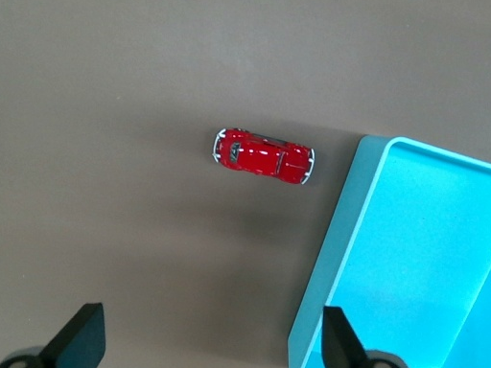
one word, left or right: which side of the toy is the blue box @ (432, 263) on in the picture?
right
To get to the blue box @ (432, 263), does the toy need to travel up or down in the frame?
down
